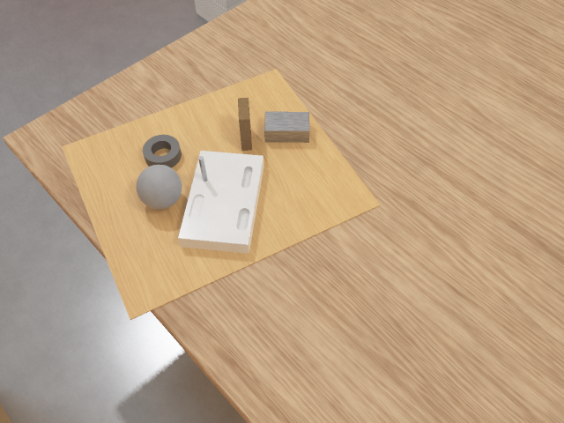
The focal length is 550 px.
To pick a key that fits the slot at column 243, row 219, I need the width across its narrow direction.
0.016m.

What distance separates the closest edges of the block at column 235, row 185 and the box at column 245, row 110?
0.026m.

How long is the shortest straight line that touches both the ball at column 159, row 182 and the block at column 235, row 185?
0.012m.

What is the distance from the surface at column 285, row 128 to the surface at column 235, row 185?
0.135m.

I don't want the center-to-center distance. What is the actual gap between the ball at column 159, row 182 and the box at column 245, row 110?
0.119m.

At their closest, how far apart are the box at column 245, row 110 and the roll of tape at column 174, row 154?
0.099m.

